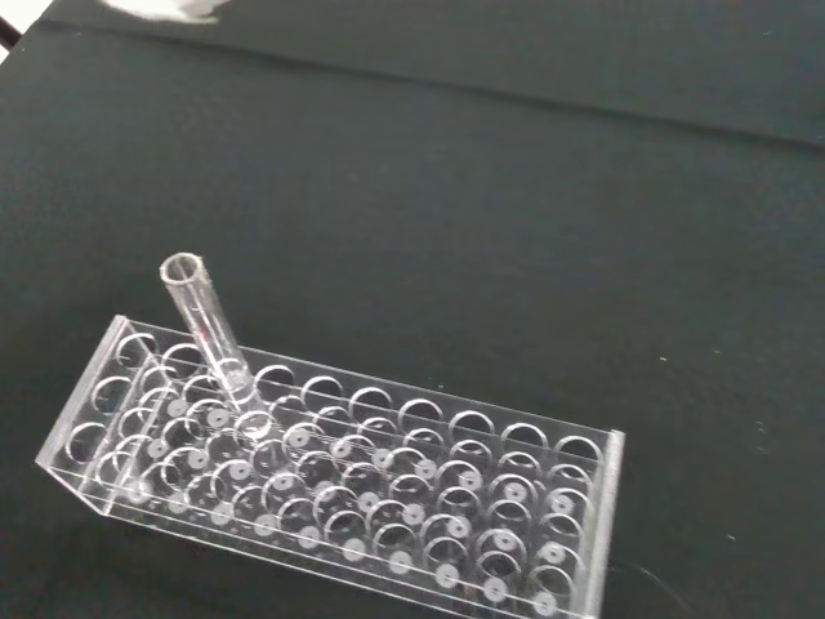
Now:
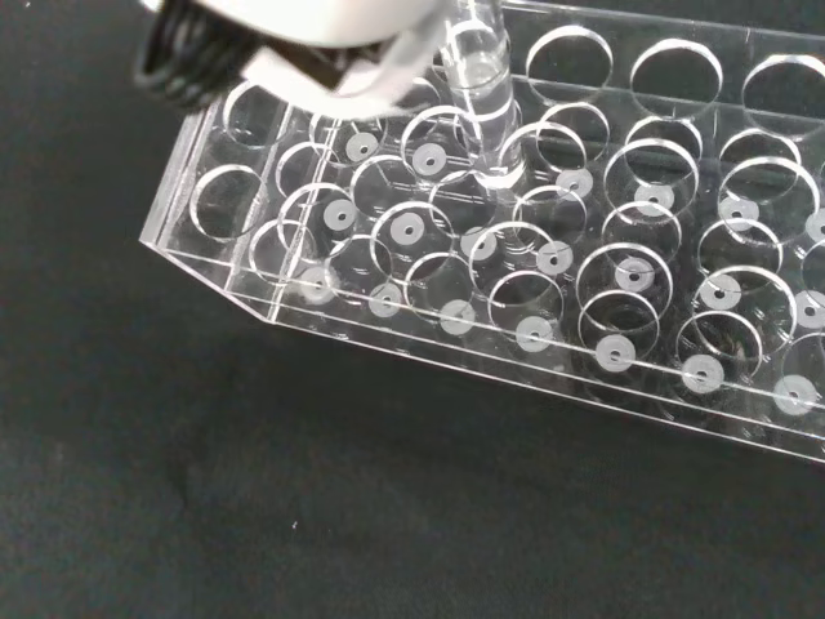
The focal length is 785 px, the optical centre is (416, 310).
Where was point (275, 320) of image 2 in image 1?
[108, 513]
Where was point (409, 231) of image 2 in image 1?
[200, 460]
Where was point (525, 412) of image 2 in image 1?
[255, 572]
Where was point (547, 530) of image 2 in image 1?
out of view
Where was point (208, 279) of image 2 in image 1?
[69, 484]
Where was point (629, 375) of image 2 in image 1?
[316, 550]
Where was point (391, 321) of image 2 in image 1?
[181, 515]
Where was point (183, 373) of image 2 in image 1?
[41, 548]
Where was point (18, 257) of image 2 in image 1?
out of view
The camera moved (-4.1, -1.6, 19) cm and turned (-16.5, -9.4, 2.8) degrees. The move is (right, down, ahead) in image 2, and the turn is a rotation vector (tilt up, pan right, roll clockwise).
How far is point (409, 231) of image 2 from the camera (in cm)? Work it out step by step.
Same point in image 1: (200, 460)
Lens distortion: small
With the camera's turn undone = (200, 460) rotated by (16.5, 9.4, -2.8) degrees = (338, 237)
Parallax in x = 338 − 409 = -71 px
Pixels from centre = 338 − 416 = -78 px
Depth = (focal length × move right − pixels from centre × move ahead) ÷ parallax = (785 × (-4.1) − (-78) × 19) ÷ (-71) = (-3218.5 − (-1482)) ÷ (-71) = -1736.5 ÷ (-71) = 24.5 cm
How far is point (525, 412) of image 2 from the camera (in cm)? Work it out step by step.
Same point in image 1: (255, 572)
Lens distortion: small
With the camera's turn undone = (255, 572) rotated by (16.5, 9.4, -2.8) degrees = (398, 338)
Parallax in x = 398 − 525 = -127 px
Pixels from centre = 398 − 416 = -18 px
Depth = (focal length × move right − pixels from centre × move ahead) ÷ parallax = (785 × (-4.1) − (-18) × 19) ÷ (-127) = (-3218.5 − (-342)) ÷ (-127) = -2876.5 ÷ (-127) = 22.6 cm
